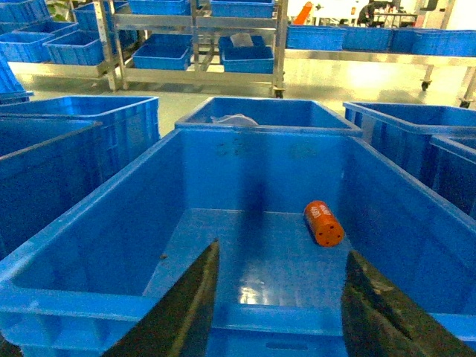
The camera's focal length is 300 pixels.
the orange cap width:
44 mm
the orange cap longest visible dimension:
83 mm
